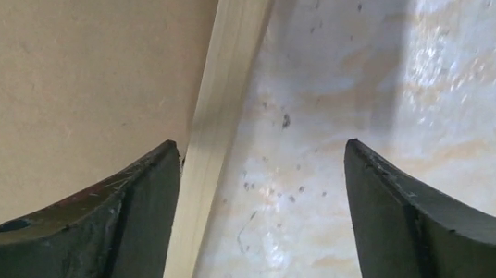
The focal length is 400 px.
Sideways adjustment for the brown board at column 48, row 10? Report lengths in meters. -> Left 0.082 m.
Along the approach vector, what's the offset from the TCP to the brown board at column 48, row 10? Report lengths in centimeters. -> 4.1 cm.
